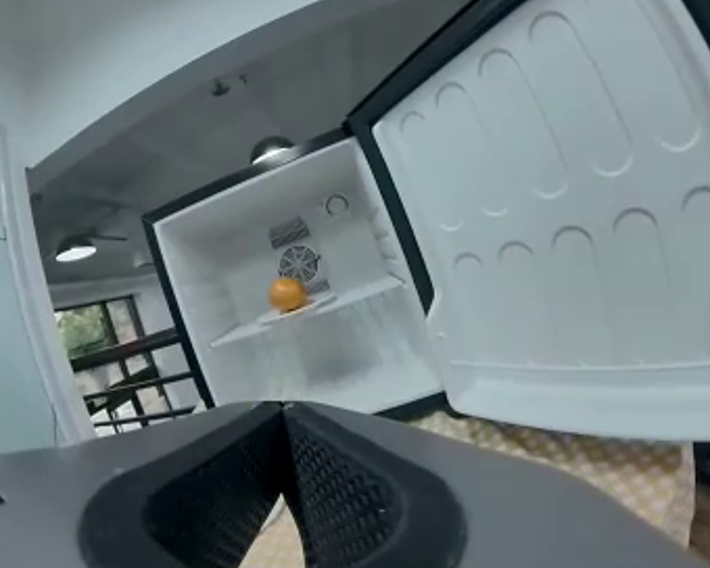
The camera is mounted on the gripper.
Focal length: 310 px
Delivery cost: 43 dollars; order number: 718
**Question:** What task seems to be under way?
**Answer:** Putting an orange in or taking it out of a fridge

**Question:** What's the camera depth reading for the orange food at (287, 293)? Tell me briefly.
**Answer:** Maybe 57.7 cm.

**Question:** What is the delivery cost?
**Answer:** 43 dollars

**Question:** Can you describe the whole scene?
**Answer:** A small fridge with a dark frame and white interior stands with its door wide open, and a round orange item sits on the shelf inside. A gripper with black textured fingers is in the foreground, and a yellow and white patterned cloth is under the fridge. Ceiling lamps and a window can be seen in the background.

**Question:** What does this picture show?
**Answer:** It shows a gripper facing an open mini fridge with a round orange fruit on its shelf.

